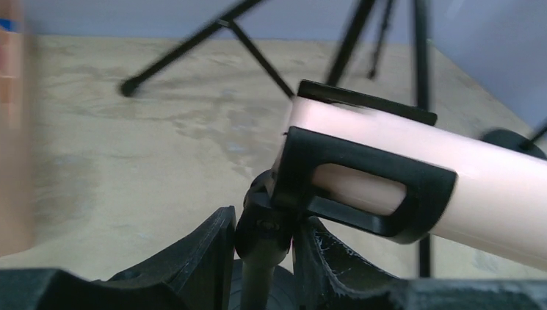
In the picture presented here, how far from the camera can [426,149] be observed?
87mm

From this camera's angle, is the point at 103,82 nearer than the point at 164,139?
No

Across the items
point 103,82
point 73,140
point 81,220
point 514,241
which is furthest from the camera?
point 103,82

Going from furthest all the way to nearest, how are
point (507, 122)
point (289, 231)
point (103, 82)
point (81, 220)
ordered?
point (507, 122) > point (103, 82) > point (81, 220) > point (289, 231)

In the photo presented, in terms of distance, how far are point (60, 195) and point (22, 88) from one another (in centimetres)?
12.6

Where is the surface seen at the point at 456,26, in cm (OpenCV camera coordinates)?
(43.0, -30.3, 73.0)

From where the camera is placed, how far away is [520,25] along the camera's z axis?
613mm

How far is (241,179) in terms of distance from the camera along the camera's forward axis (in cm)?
33.5

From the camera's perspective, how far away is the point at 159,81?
1.357 ft

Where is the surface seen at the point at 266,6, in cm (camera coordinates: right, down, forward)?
(-1.2, -25.7, 54.8)

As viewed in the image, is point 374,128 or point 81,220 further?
point 81,220

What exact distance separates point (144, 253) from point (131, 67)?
0.267 meters

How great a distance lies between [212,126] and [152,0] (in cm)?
24.0

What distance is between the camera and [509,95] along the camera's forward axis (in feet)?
2.107

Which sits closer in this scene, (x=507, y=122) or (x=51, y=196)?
(x=51, y=196)

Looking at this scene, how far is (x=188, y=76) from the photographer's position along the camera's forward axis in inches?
17.10

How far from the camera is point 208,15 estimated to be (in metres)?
0.519

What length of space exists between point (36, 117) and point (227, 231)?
1.038 feet

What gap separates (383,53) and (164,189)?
52.6cm

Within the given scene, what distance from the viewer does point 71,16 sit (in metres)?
0.446

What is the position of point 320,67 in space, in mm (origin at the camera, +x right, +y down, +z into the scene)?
(80, -148, 538)

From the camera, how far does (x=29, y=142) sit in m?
0.298

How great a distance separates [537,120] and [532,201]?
69.0cm
